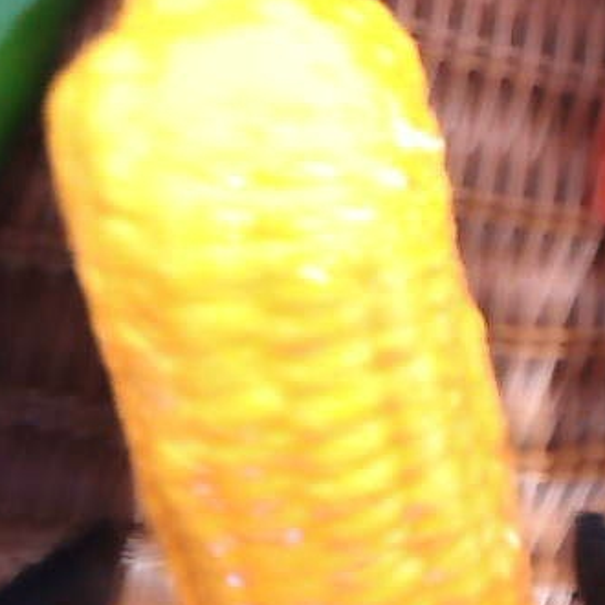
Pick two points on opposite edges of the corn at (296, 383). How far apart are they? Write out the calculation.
Real size ≈ 4.9 cm
Edges: (123, 423), (486, 340)
Apparent size = √((486 - 123)² + (423 - 340)²) = 372 px
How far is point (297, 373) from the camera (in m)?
0.10
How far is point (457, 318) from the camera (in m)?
0.11
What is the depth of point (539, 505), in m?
0.16
